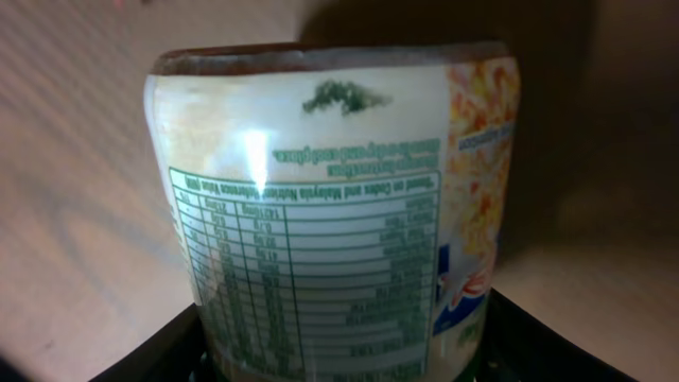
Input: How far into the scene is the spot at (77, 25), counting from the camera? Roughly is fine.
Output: Approximately 12 cm.
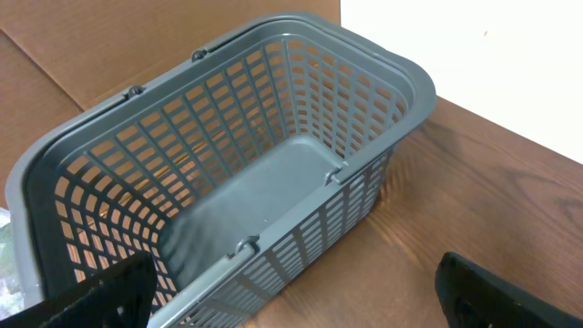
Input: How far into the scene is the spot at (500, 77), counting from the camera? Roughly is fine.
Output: Approximately 54 cm.
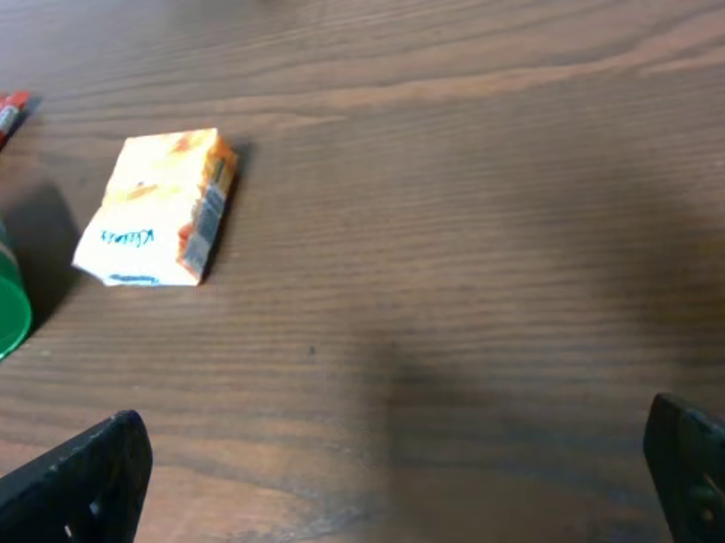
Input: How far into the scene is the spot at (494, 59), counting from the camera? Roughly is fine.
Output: Approximately 24 cm.
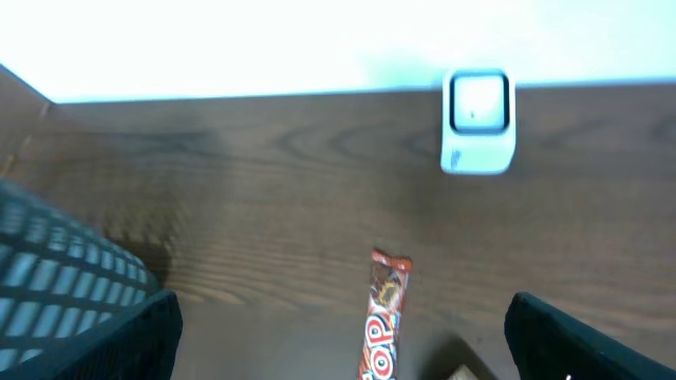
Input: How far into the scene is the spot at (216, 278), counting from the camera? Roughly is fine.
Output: Approximately 47 cm.
